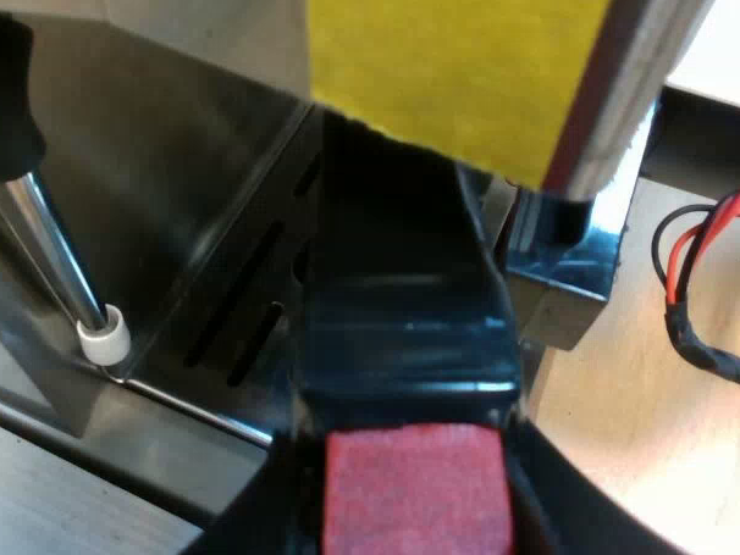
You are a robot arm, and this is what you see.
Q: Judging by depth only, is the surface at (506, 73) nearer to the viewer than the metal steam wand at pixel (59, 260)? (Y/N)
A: Y
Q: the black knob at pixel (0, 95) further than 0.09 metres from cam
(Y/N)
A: Y
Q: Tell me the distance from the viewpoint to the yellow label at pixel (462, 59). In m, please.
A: about 0.065 metres
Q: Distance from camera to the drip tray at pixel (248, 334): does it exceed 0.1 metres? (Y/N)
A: Y
